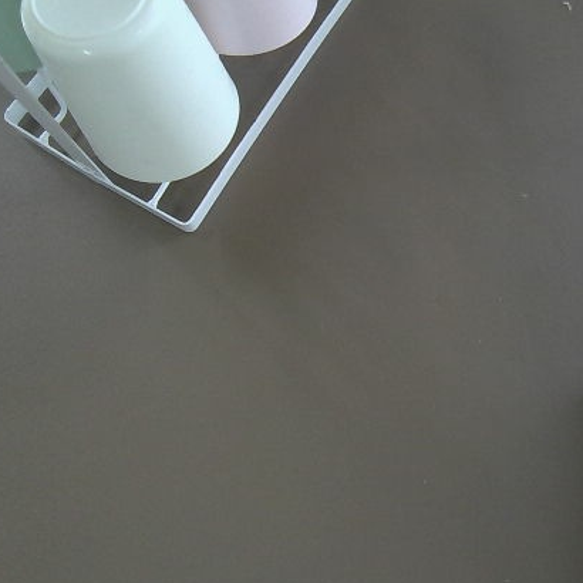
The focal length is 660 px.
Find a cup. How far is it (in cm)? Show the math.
Location: (137, 73)
Edge pixels: (64, 99), (195, 21)
Span in pixels = √((195 − 64)² + (99 − 21)²) = 152 px
Real span ≈ 6.3 cm
Depth = focal length × real span ÷ span in pixels = 660 × 6.3 ÷ 152 = 27.4 cm
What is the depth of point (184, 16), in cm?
26.8
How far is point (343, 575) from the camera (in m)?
0.363
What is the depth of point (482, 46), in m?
0.434
